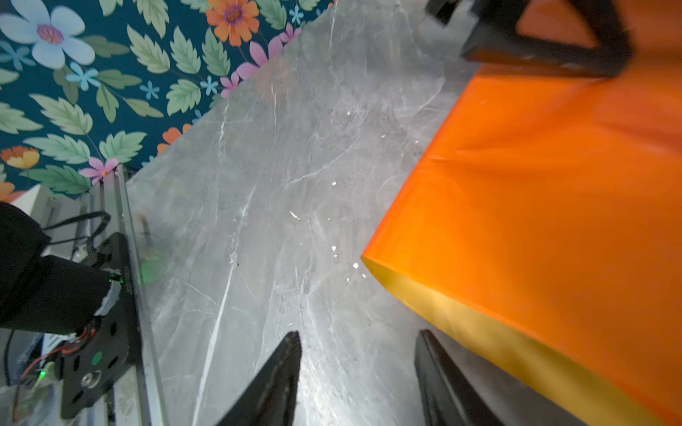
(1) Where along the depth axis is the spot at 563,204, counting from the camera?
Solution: 10.2 cm
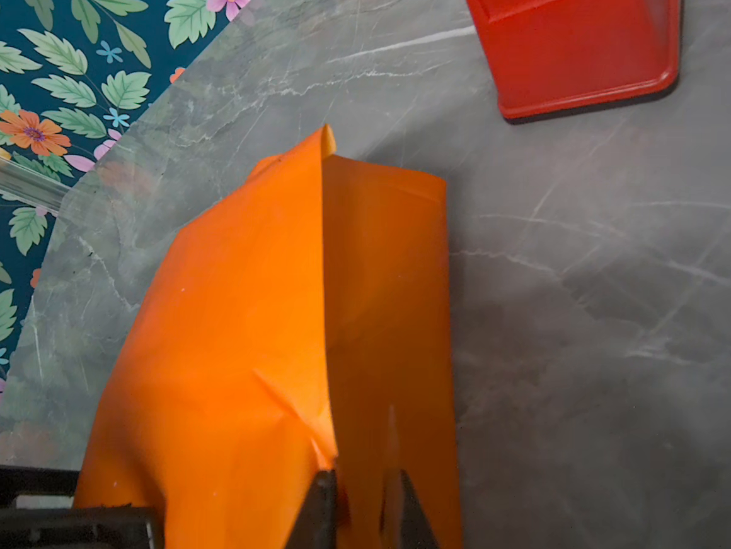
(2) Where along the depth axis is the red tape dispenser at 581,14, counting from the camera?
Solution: 12.5 cm
